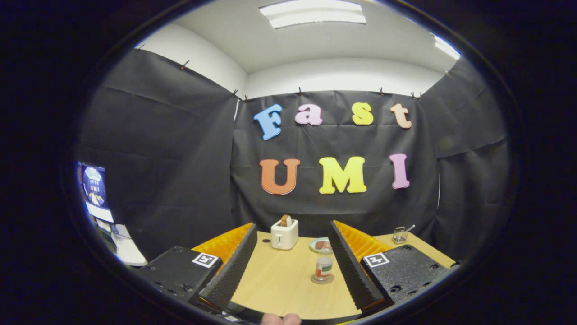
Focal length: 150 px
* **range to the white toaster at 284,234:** 28.2 in
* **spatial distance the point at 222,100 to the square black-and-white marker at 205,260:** 58.5 in
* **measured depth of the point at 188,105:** 31.6 in
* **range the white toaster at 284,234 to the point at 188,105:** 47.1 in
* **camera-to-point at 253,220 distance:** 42.7 in
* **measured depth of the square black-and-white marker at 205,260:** 2.5 in
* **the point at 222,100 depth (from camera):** 45.3 in
